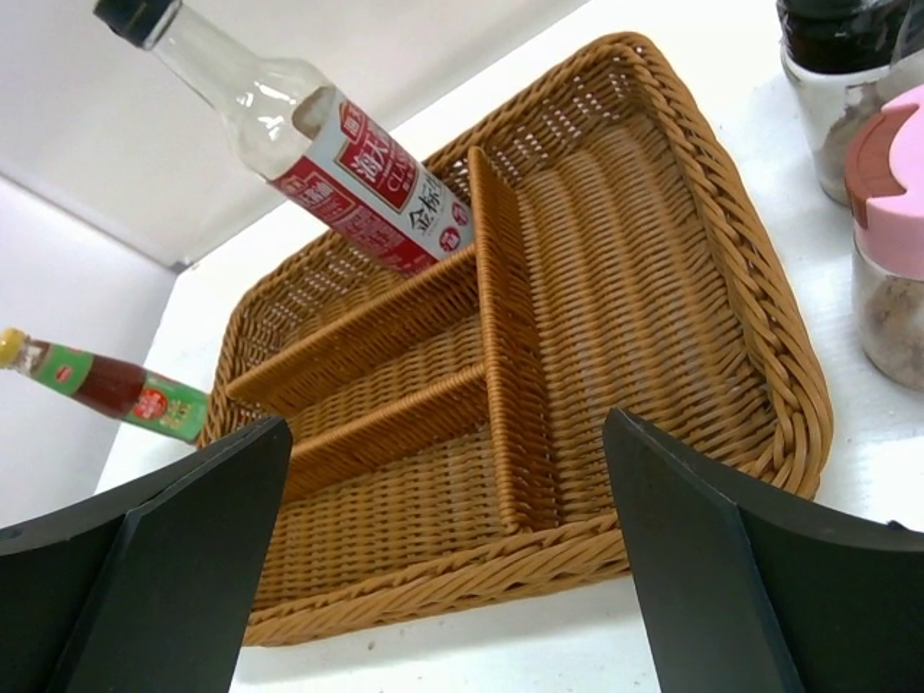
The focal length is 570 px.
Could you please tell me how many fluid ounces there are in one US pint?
There are 16 US fluid ounces in one US pint.

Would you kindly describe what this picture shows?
A gripper with two dark fingers is above a divided brown woven basket, with a clear bottle with a red and white label standing in one section, a smaller bottle with a green label to the left, and jars to the right.

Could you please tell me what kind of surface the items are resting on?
The items are on a plain white surface, with pale walls or panels behind it.

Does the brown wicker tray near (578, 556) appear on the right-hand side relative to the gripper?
yes

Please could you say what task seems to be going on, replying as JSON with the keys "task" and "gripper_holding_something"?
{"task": "apparently arranging bottles and jars in a divided basket", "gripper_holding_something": false}

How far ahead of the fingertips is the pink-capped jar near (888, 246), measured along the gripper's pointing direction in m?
The pink-capped jar near (888, 246) is 0.046 m ahead.

